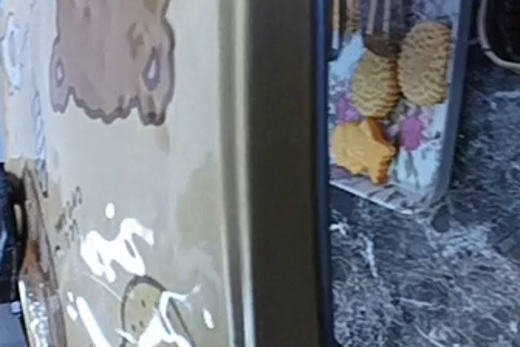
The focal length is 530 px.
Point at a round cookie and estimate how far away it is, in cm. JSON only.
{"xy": [427, 45], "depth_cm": 28.7}
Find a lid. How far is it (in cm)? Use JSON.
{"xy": [161, 61], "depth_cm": 7.5}
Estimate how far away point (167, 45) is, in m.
0.073
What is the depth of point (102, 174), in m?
0.100
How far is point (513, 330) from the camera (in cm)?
23.9
